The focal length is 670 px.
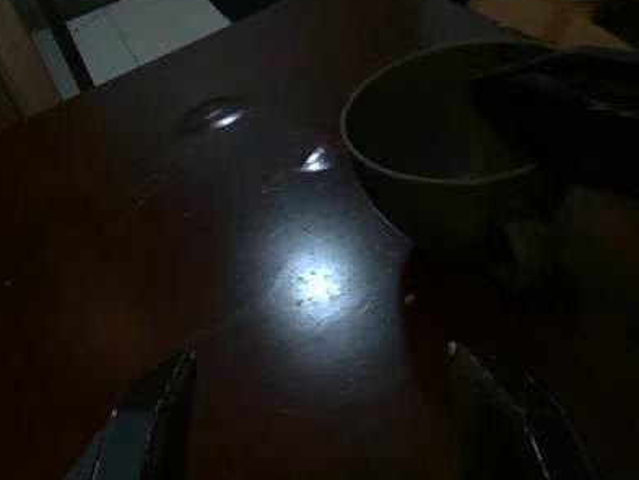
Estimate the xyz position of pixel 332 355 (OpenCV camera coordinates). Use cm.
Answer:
(0.5, 4.6, 26.4)

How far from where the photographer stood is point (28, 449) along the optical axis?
25.7 centimetres

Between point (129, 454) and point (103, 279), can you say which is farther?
point (103, 279)

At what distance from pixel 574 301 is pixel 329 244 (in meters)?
0.111

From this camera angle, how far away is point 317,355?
26.5 cm

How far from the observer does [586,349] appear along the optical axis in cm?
24.0

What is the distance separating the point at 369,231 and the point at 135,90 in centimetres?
25.9

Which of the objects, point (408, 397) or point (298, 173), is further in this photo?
point (298, 173)

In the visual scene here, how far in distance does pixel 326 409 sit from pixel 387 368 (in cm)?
2.9

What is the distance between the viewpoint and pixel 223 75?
47.4 centimetres

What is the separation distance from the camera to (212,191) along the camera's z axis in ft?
1.217

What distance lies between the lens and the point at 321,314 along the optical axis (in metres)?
0.282

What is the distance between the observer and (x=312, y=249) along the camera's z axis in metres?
0.316

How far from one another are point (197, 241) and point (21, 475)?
0.462 ft

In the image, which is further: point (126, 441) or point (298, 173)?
point (298, 173)

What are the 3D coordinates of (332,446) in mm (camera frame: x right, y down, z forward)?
(5, 73, 232)

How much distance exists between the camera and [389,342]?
0.863 feet
